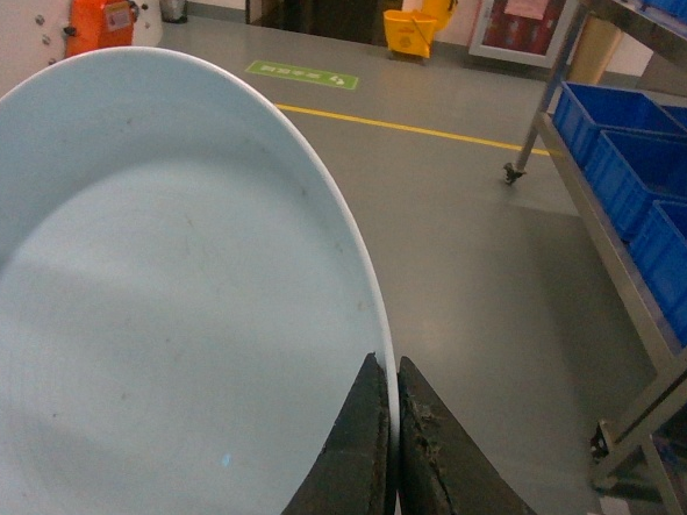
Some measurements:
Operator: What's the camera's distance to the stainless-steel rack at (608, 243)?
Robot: 135.0 cm
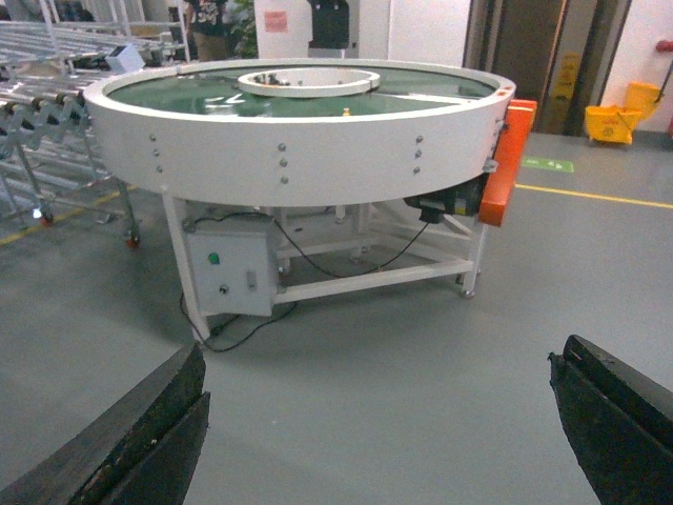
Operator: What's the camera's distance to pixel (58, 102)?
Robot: 183.4 cm
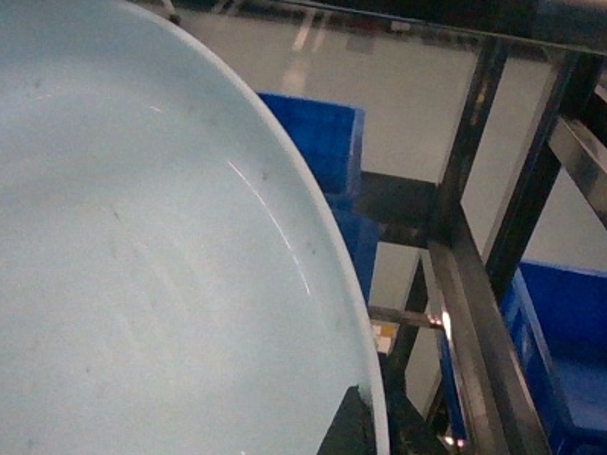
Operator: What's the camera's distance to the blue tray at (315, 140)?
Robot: 100.4 cm
